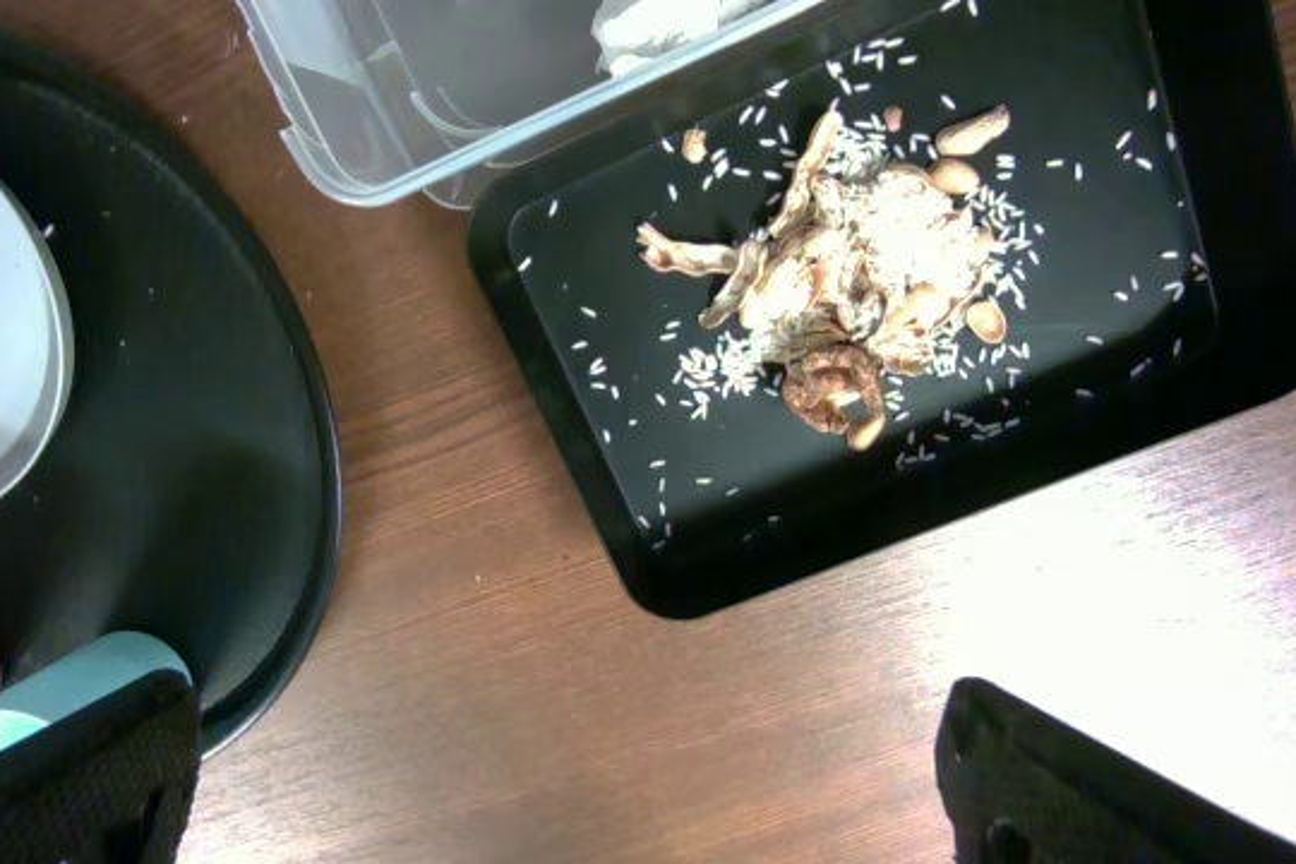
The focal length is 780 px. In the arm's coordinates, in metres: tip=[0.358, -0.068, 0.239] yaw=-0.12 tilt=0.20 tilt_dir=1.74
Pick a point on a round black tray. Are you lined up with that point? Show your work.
Round black tray: pixel (164, 536)
Spot straight below the gripper: (601, 381)
Offset right in the picture ≈ -0.204 m
Offset up in the picture ≈ -0.078 m
Picture right, in the arm's axes = (cos(yaw), sin(yaw)) = (cos(-0.12), sin(-0.12)) = (0.993, -0.120)
Picture up, in the arm's axes = (-sin(yaw), cos(yaw)) = (0.120, 0.993)
Move = offset right * picture right + offset up * picture up = -0.204 * (0.993, -0.120) + (-0.078) * (0.120, 0.993) = (-0.212, -0.053) m
Target = tip + move = (0.358, -0.068) + (-0.212, -0.053) = (0.146, -0.121) m
Distance to move = sqrt((-0.212)^2 + (-0.053)^2) = 0.219 m
Lined up (within 0.02 m)? 0.219 >= 0.02, so no
